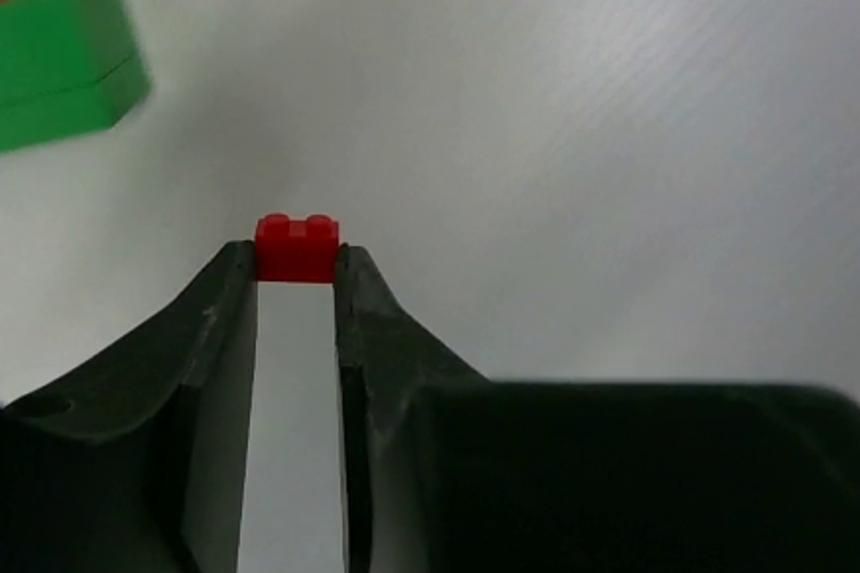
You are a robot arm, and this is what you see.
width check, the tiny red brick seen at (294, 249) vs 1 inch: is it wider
No
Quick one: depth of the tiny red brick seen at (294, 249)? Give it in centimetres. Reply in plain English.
The tiny red brick seen at (294, 249) is at a depth of 14.0 centimetres.
